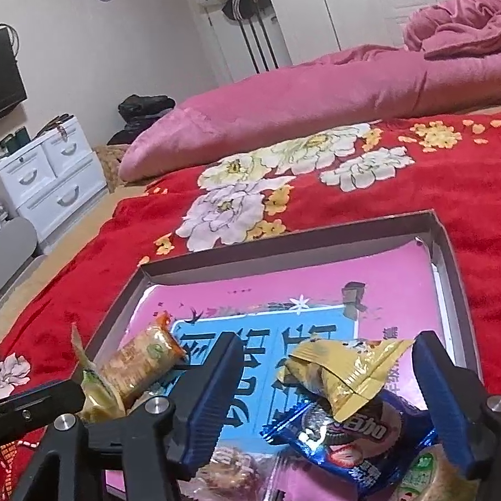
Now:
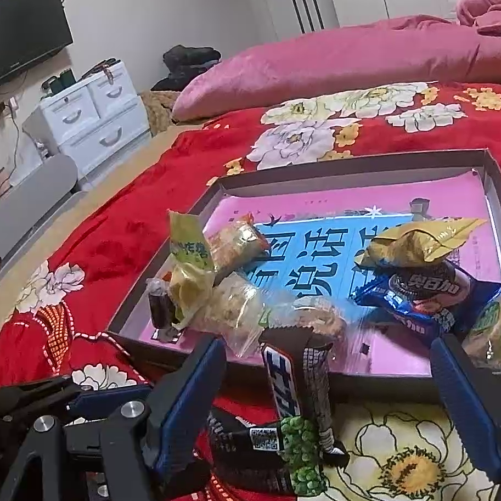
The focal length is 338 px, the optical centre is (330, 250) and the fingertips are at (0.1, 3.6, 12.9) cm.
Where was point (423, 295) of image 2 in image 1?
[342, 438]
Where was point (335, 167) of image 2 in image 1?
[260, 248]
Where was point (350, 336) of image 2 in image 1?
[264, 477]
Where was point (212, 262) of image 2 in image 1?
[114, 390]
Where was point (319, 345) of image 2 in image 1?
out of view
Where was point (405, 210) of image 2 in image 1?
[336, 300]
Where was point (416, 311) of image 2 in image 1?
[332, 462]
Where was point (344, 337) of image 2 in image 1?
[254, 483]
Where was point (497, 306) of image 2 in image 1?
[430, 461]
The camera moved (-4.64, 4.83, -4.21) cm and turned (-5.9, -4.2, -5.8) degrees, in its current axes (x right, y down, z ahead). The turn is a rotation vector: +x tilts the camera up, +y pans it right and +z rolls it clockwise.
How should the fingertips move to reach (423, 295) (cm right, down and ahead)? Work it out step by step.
In image 1: (342, 438)
Lens distortion: too large to triangulate
Depth by eye ≈ 19.2 cm
Right of the camera ≈ 5.5 cm
Down from the camera ≈ 2.6 cm
Offset = (right, down, depth) - fingertips = (5.5, 2.6, 19.2) - (0.1, 3.6, 12.9) = (5.4, -1.0, 6.3) cm
Between the fingers? no
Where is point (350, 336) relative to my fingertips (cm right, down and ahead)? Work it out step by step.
In image 1: (264, 477)
Lens distortion: too large to triangulate
Depth by eye ≈ 20.9 cm
Right of the camera = (x - centre x) · depth / focal length = (350 - 330) · 20.9 / 338 = 1.2 cm
Down from the camera = (y - centre y) · depth / focal length = (336 - 250) · 20.9 / 338 = 5.3 cm
Offset = (right, down, depth) - fingertips = (1.2, 5.3, 20.9) - (0.1, 3.6, 12.9) = (1.1, 1.7, 8.0) cm
Between the fingers? no
